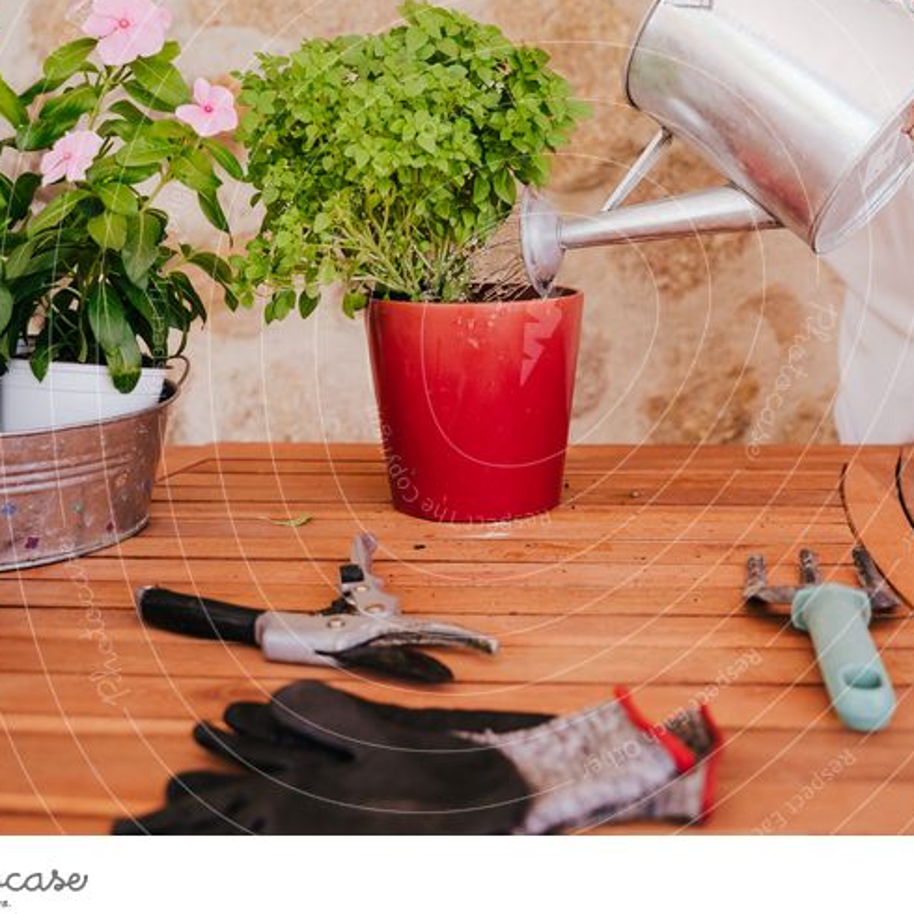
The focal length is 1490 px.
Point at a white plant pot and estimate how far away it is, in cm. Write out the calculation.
Pixel: (69, 396)
Edges: (0, 400), (165, 385)
Size in the image = √((165 − 0)² + (400 − 385)²) = 166 px
Physical size ≈ 10.3 cm
Distance = focal length × physical size / size in the image = 1490 × 10.3 / 166 = 92.5 cm
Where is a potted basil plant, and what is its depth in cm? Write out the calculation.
Pixel: (418, 243)
Edges: (362, 38), (500, 519)
Size in the image = √((500 − 362)² + (519 − 38)²) = 500 px
Physical size ≈ 33.4 cm
Distance = focal length × physical size / size in the image = 1490 × 33.4 / 500 = 99.5 cm
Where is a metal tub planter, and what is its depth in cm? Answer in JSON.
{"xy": [12, 495], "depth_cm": 89.1}
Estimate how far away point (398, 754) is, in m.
0.692
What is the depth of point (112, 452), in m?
0.929
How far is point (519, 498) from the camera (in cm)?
102.8
